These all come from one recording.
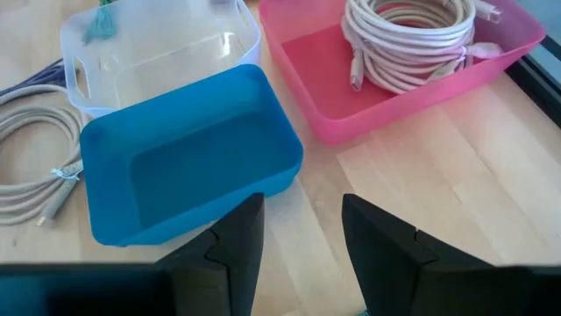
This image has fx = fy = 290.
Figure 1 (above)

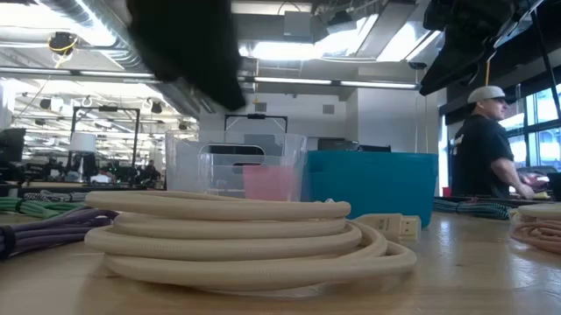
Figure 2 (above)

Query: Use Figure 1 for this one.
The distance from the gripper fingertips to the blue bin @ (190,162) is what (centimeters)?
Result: around 23.9 centimetres
